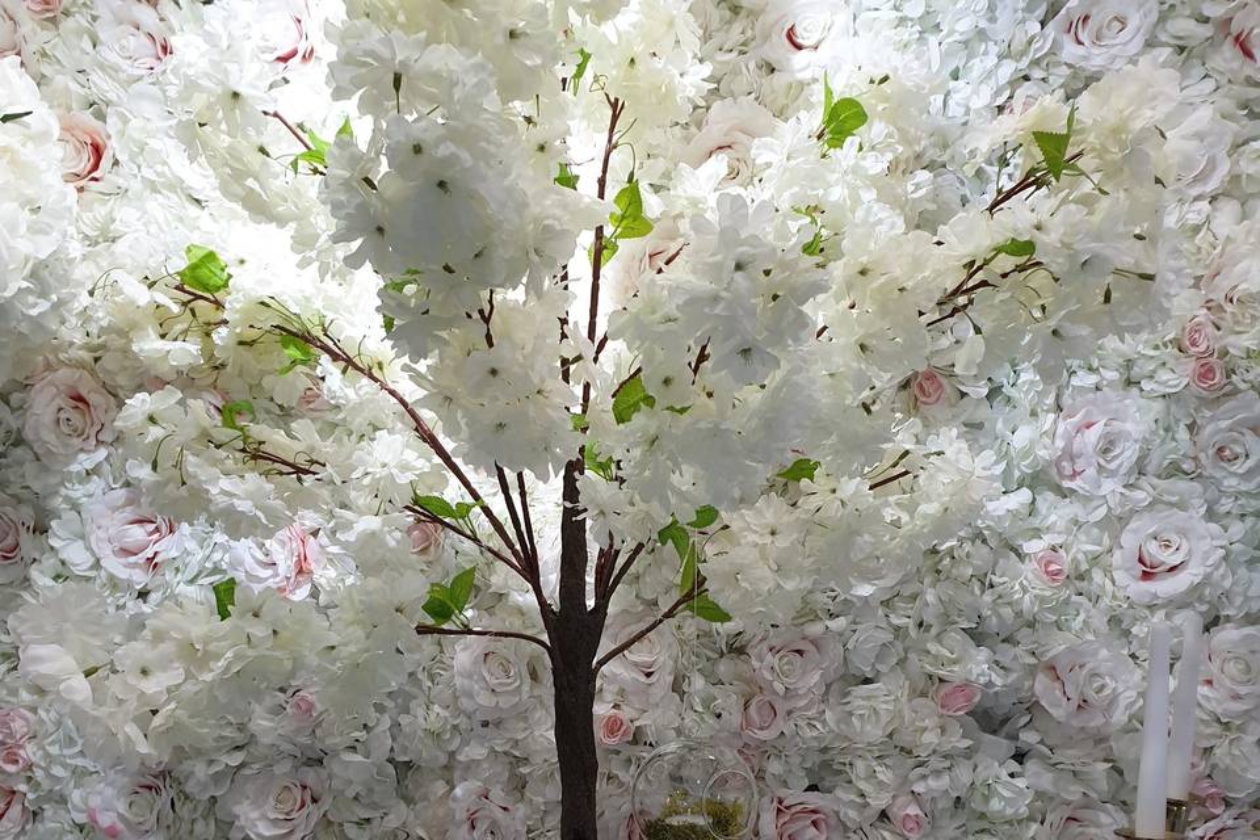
(1) Is the white candle seen at x=1185, y=708 more than 0.12 ft in width?
[A] Yes
[B] No
Solution: [B]
(2) Tell me if the white rose seen at x=1088, y=687 is wider than 0.7 ft.
[A] Yes
[B] No
Solution: [B]
(3) Tell me if the pink rose seen at x=130, y=536 is wider than 0.14 ft.
[A] Yes
[B] No
Solution: [A]
